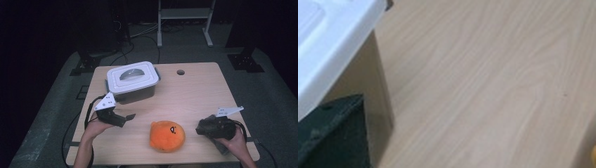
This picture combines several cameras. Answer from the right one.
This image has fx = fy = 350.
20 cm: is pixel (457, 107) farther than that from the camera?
Yes
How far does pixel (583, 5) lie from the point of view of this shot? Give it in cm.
Roughly 44.4 cm from the viewpoint.
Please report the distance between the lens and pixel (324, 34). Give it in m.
Around 0.218 m.
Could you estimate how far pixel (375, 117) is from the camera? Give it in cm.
I'd say 29.4 cm.
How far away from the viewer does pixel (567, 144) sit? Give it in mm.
Around 287 mm.
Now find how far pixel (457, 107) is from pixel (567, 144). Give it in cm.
It's about 11.1 cm.
